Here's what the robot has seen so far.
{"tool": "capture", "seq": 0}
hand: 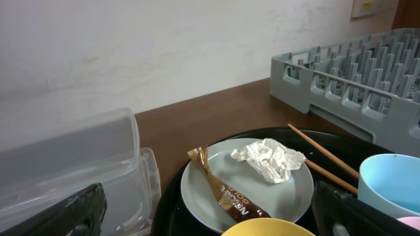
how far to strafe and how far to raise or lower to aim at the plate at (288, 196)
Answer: Right by 109 millimetres, then down by 155 millimetres
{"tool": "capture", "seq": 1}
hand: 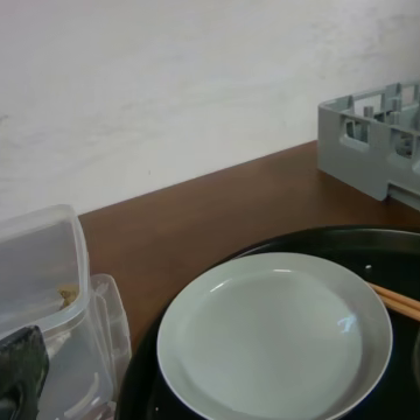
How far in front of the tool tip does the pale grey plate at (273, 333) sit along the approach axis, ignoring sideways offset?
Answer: About 176 millimetres
